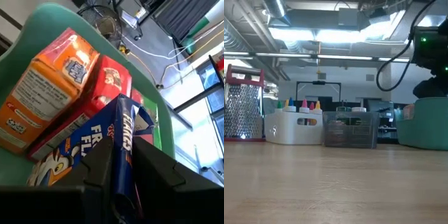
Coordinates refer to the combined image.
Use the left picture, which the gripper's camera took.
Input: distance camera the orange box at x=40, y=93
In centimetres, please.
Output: Depth: 15 centimetres.
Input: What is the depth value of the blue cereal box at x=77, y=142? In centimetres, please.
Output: The camera is 13 centimetres from the blue cereal box at x=77, y=142.
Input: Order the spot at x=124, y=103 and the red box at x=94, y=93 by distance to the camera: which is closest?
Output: The spot at x=124, y=103 is the nearer one.
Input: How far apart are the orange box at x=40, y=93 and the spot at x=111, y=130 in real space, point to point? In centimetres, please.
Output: The distance is about 7 centimetres.
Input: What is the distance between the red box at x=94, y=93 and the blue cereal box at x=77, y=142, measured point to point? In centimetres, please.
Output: Roughly 4 centimetres in a straight line.
